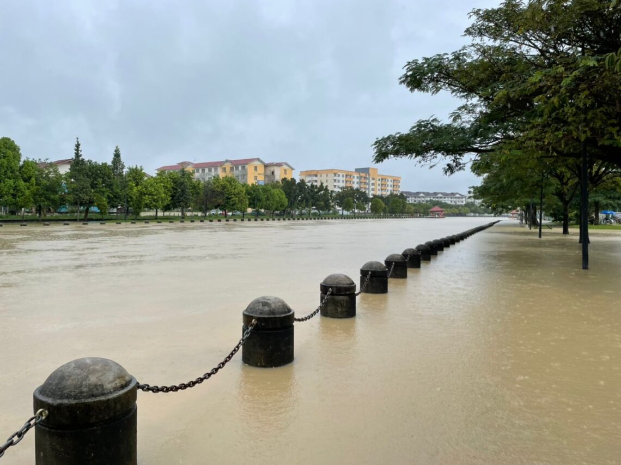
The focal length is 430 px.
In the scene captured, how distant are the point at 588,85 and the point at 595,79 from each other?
0.35 meters

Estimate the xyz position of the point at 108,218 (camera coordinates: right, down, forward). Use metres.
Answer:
(-27.76, -1.95, 59.78)

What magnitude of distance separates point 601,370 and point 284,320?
3251 mm

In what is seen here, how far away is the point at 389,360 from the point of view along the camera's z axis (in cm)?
467

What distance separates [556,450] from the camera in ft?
9.64

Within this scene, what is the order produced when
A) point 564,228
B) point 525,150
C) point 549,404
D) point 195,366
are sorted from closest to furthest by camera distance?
1. point 549,404
2. point 195,366
3. point 525,150
4. point 564,228

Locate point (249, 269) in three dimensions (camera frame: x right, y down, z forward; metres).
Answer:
(-1.67, 1.00, 11.95)

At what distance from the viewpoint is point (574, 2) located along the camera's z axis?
969cm

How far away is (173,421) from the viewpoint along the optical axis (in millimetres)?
3348

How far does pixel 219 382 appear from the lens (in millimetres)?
4098

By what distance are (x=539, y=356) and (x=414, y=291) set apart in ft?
13.4

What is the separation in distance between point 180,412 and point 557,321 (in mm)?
5521

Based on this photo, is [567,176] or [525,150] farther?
[567,176]

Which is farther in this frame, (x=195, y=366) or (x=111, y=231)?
(x=111, y=231)

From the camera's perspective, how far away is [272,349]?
444 cm

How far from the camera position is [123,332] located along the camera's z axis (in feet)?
18.7

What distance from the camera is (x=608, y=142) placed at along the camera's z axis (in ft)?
32.9

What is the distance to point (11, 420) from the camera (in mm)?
3314

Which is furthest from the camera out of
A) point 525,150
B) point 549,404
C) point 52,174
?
point 52,174

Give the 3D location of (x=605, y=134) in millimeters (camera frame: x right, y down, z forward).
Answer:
(7021, -2321, 10344)

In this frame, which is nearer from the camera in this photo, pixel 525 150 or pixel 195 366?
pixel 195 366

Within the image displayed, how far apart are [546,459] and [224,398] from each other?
2.45 meters

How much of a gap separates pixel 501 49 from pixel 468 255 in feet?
25.1
